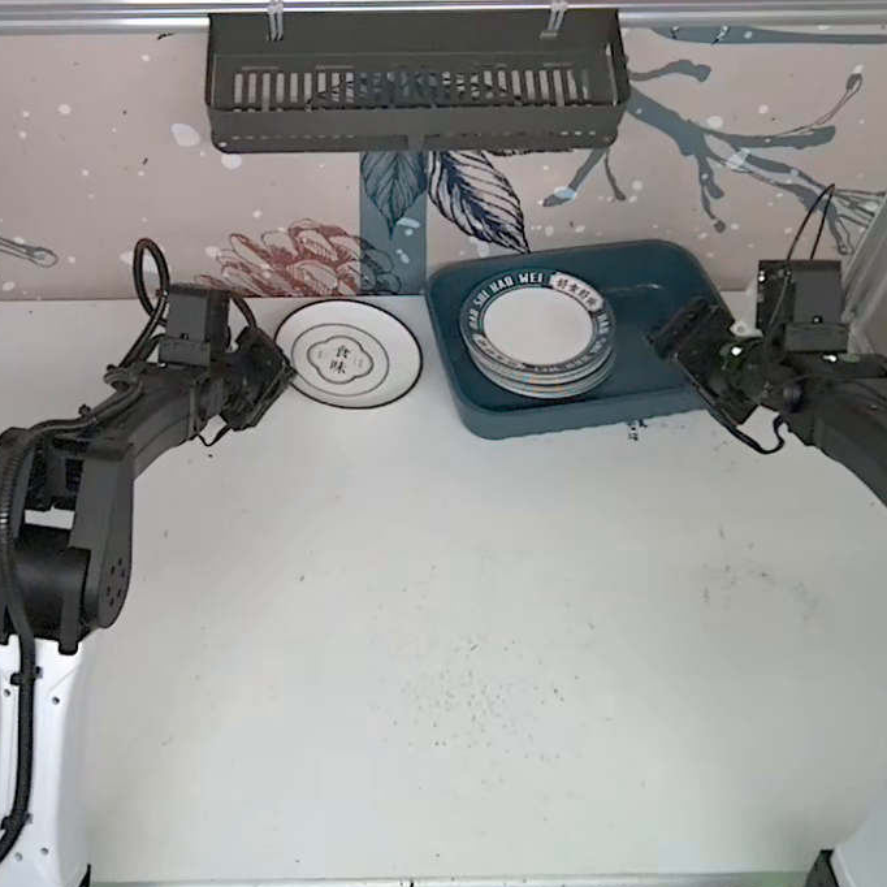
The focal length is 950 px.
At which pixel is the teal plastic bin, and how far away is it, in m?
(487, 407), 1.076 m
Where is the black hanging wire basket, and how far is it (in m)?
(354, 82), 1.075 m
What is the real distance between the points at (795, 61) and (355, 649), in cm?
77.8
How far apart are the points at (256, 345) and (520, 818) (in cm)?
51.7
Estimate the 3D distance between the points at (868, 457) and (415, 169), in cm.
64.2
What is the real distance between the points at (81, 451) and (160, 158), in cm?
54.6
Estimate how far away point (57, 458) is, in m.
0.66
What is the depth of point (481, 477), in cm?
107.2
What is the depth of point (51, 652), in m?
0.62
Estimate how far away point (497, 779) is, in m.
0.85
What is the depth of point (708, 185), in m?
1.14
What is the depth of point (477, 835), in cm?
82.3
